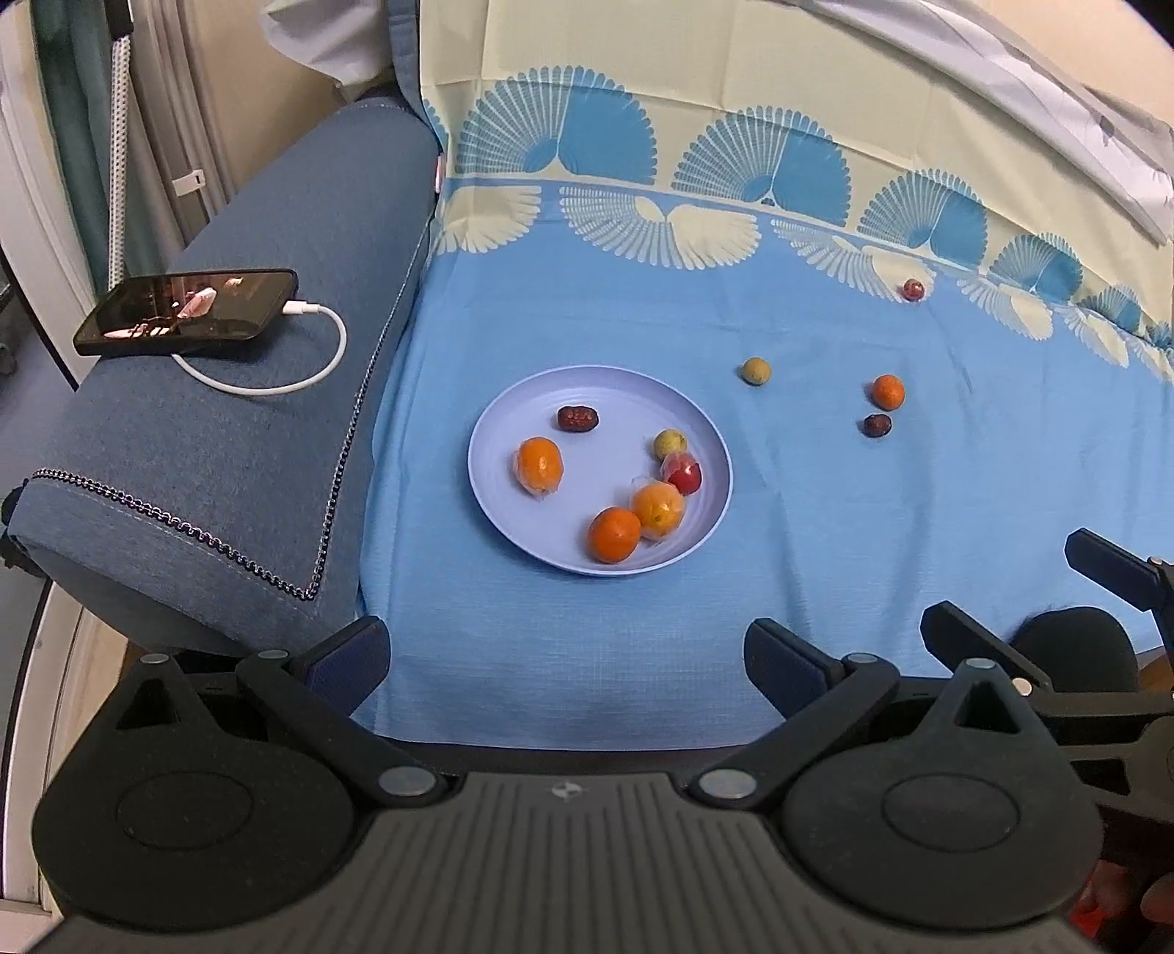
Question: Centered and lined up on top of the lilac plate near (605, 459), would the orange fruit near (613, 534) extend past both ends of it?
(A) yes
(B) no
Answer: B

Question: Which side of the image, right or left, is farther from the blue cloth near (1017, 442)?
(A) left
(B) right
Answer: A

